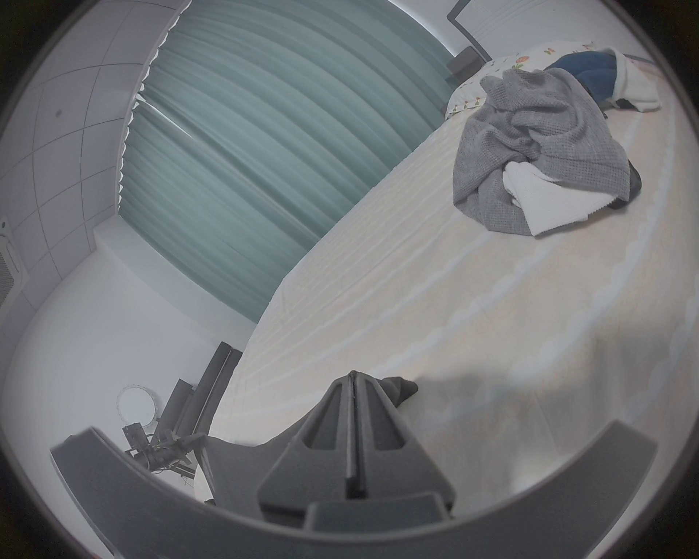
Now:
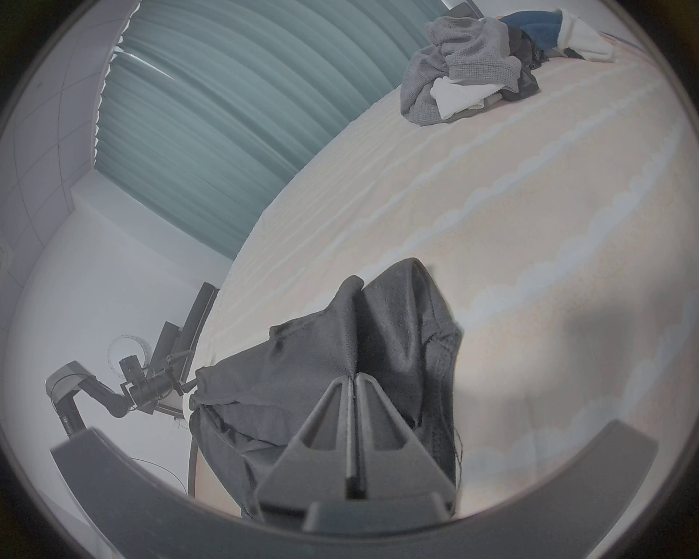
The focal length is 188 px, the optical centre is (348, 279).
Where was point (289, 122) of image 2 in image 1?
[309, 189]
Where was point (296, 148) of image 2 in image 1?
[318, 216]
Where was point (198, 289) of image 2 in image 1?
[215, 348]
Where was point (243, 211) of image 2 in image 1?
[264, 275]
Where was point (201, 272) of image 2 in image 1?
[219, 331]
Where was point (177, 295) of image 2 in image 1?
[193, 352]
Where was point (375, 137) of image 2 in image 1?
[416, 227]
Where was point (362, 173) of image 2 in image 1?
[413, 298]
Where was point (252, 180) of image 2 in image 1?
[274, 245]
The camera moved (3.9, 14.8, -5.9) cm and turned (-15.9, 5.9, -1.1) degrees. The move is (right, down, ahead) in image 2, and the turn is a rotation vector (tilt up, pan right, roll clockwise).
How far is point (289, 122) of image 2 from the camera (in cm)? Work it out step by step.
Match in image 1: (309, 189)
Lens distortion: too large to triangulate
Depth by eye ≈ 110.6 cm
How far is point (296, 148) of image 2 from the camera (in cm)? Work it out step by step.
Match in image 1: (318, 216)
Lens distortion: too large to triangulate
Depth by eye ≈ 127.2 cm
